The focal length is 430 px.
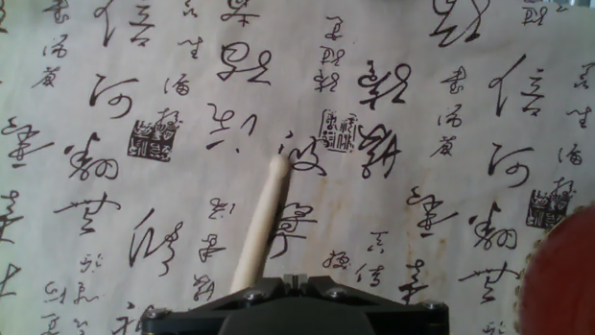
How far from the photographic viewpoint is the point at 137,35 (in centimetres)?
33.0

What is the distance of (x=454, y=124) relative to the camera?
333 millimetres

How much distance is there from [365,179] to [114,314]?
21.1 centimetres

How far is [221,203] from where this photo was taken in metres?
0.329

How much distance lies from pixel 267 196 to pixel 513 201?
189 millimetres

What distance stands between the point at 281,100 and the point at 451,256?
176mm

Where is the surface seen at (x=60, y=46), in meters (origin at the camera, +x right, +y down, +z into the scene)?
(-0.178, -0.091, 0.329)

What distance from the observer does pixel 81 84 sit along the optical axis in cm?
32.8

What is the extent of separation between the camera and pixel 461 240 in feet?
1.089

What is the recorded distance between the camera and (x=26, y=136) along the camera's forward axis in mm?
324

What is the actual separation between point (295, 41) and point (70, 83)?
0.562 ft

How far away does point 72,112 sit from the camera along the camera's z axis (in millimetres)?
327

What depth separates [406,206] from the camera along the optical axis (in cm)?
33.1

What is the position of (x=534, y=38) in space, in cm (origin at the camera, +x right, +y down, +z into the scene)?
(18.1, -9.8, 32.9)

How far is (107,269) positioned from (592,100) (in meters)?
0.390

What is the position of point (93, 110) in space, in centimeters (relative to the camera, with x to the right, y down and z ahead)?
(-15.2, -4.2, 32.7)

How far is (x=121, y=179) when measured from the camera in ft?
1.069

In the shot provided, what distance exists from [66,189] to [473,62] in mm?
321
